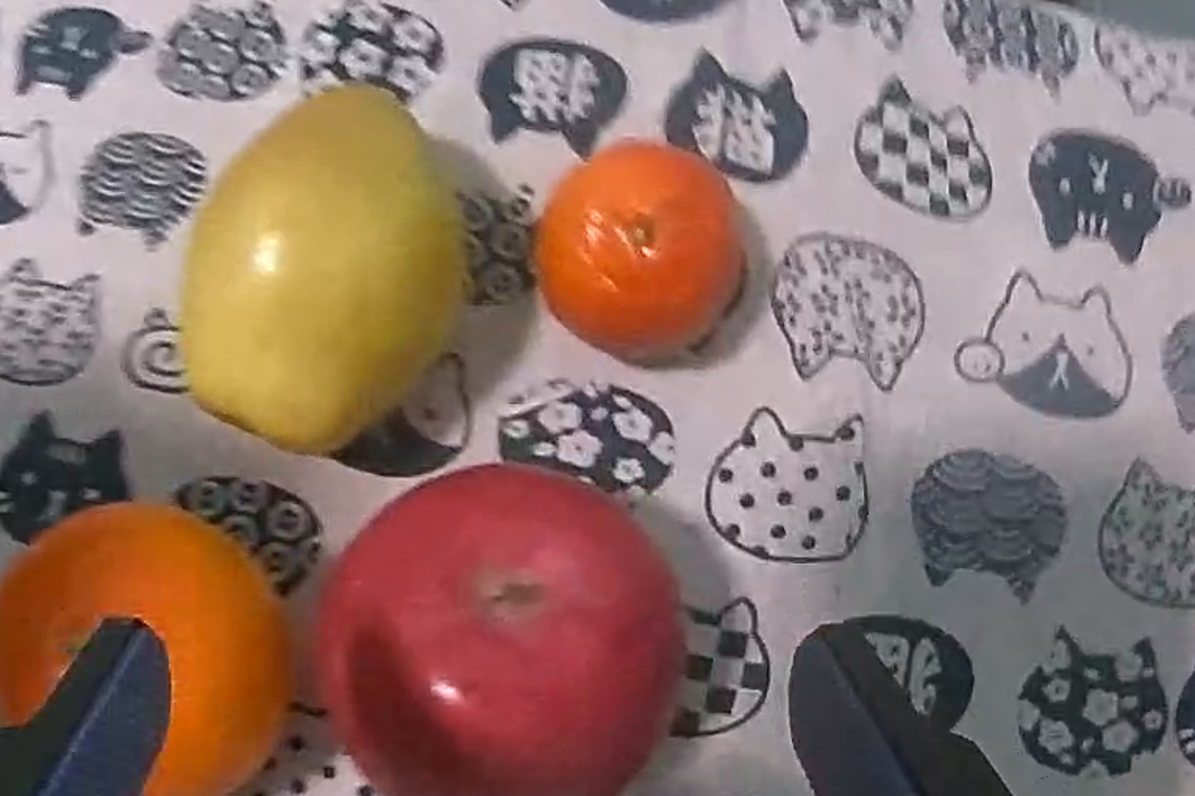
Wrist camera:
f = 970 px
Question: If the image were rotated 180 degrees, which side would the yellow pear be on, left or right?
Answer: right

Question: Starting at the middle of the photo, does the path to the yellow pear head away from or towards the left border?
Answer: towards

